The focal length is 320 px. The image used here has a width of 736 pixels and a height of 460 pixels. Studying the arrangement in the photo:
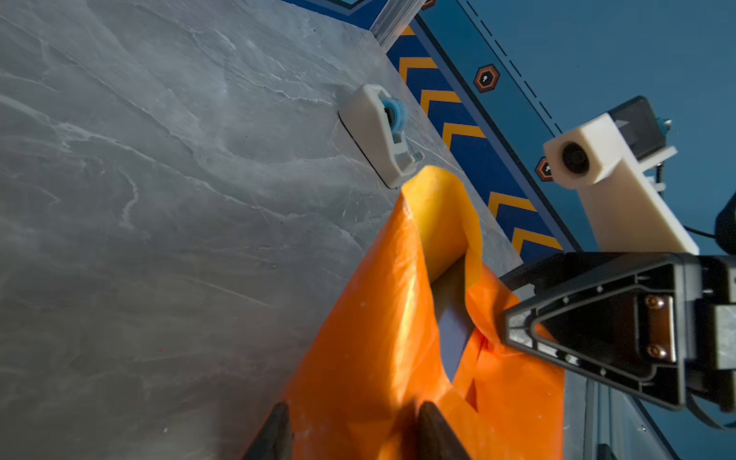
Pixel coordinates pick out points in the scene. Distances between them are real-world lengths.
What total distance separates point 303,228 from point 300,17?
35.1 cm

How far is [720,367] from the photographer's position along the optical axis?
144mm

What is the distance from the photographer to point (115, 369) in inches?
6.02

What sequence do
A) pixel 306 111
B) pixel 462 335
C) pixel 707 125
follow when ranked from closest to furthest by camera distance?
pixel 462 335
pixel 306 111
pixel 707 125

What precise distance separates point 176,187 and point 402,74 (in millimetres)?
598

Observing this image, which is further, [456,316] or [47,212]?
[47,212]

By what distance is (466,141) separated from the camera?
663 millimetres

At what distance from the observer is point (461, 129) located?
2.178ft

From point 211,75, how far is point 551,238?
2.012 feet

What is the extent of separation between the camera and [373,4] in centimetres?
63.0

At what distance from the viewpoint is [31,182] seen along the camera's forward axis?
166mm

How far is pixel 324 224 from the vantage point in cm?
29.9

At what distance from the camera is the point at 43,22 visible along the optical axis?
0.213 metres

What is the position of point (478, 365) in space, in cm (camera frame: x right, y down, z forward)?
(4.8, 5.6, 13.9)

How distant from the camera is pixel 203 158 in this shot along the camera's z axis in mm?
245

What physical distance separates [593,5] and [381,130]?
1.407 feet

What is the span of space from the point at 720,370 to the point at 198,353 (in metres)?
0.258

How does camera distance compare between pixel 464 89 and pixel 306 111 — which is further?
pixel 464 89

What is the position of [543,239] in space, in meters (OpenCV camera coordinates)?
(0.340, 0.018, 0.629)

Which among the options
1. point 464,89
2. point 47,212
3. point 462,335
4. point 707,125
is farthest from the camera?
point 464,89

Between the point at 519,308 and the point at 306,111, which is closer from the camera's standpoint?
the point at 519,308

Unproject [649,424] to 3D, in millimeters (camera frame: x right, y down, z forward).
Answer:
(527, 343, 608)

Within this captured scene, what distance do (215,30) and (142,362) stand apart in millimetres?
312
